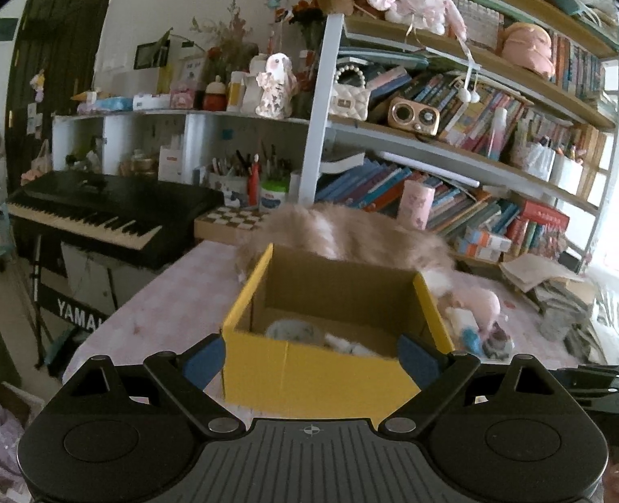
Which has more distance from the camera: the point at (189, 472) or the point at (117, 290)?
the point at (117, 290)
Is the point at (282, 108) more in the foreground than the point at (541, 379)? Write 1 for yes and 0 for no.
0
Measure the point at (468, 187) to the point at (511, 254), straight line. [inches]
approximately 10.6 inches
